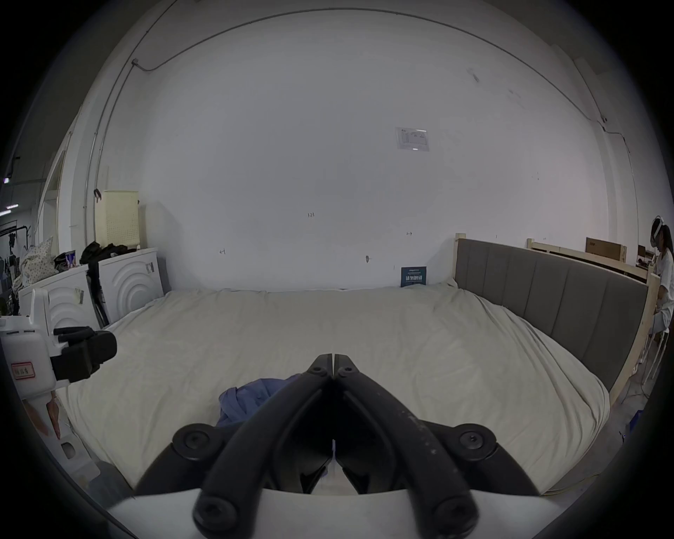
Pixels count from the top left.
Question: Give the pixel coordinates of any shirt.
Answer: x=252, y=397

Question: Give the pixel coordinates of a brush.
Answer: no brush in this image

